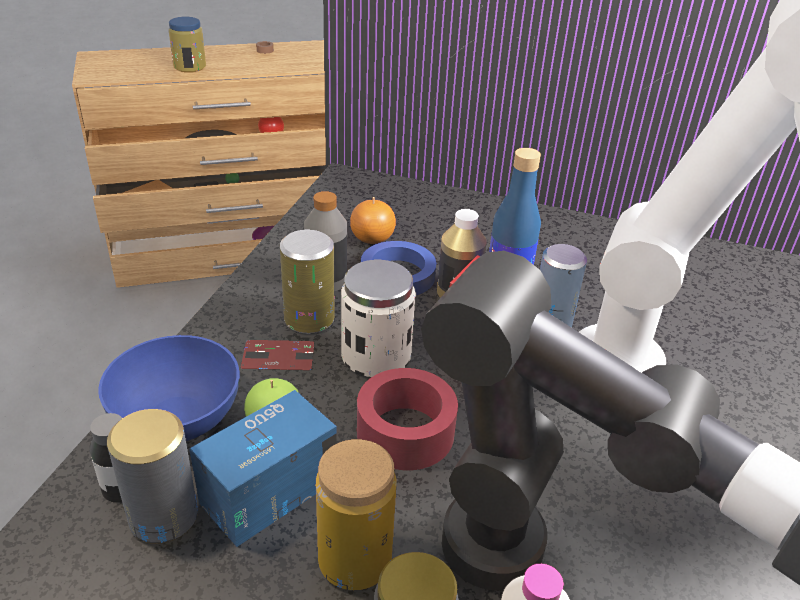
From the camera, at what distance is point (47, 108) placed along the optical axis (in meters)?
3.181

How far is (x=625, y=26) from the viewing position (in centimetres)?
109.6

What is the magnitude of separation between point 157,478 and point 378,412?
0.904ft

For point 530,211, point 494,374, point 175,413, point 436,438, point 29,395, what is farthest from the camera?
point 29,395

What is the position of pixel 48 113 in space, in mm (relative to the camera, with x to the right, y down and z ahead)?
(-1428, -758, 3143)

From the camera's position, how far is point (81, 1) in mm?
4317

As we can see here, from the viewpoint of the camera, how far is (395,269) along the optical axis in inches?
35.90

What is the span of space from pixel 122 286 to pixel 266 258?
4.085 feet

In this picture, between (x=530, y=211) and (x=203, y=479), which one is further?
(x=530, y=211)

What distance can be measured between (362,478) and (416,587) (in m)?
0.097

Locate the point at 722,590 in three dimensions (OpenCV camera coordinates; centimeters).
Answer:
(30.4, 27.3, 72.8)

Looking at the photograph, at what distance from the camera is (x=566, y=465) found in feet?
2.763

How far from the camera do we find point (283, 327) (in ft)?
3.309

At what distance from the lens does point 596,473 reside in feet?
2.740

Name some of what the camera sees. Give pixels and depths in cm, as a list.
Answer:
- card (278, 355): 96.3 cm
- bottle (459, 247): 101.2 cm

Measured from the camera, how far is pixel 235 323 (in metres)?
1.011

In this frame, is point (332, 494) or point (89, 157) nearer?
point (332, 494)

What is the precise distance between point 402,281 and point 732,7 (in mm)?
597
